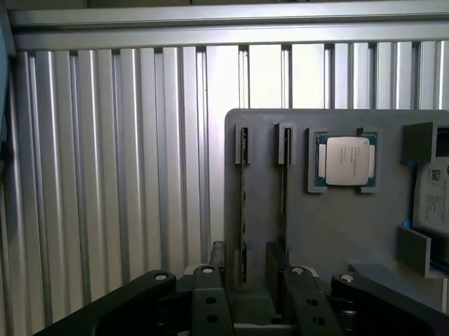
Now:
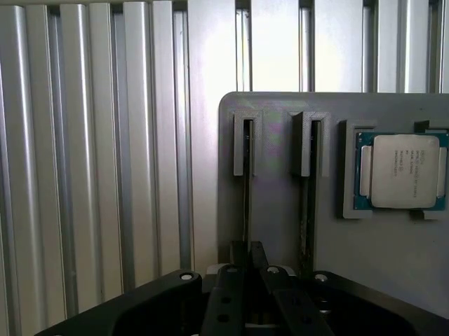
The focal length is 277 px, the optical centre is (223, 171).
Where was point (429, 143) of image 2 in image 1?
[363, 142]
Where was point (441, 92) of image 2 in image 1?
[377, 107]
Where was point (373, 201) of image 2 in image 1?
[327, 180]
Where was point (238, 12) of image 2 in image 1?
[240, 52]
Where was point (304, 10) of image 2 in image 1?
[285, 51]
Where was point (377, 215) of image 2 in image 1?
[331, 190]
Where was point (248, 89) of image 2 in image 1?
[246, 107]
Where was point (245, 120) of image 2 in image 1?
[242, 128]
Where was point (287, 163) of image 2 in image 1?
[272, 155]
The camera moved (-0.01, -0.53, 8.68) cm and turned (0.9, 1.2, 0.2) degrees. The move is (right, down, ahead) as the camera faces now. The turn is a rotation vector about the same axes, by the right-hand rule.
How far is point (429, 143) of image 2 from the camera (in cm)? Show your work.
Same point in image 1: (363, 142)
Lens distortion: small
Without the rotation = (363, 142) rotated by (-0.9, -1.2, -0.2) degrees = (355, 146)
Parallax in x = 355 - 429 = -74 px
Pixels from centre = 355 - 223 = 132 px
Depth = (focal length * move right - pixels from centre * move ahead) / parallax = (277 * (-0.01) - 132 * 8.68) / (-74) = (-2.77 - 1145.76) / (-74) = -1148.53 / (-74) = 15.5 cm
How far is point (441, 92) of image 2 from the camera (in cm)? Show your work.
Same point in image 1: (377, 107)
Lens distortion: small
Without the rotation = (377, 107) rotated by (-0.9, -1.2, -0.2) degrees = (369, 112)
Parallax in x = 369 - 441 = -72 px
Pixels from centre = 369 - 223 = 146 px
Depth = (focal length * move right - pixels from centre * move ahead) / parallax = (277 * (-0.01) - 146 * 8.68) / (-72) = (-2.77 - 1267.28) / (-72) = -1270.05 / (-72) = 17.6 cm
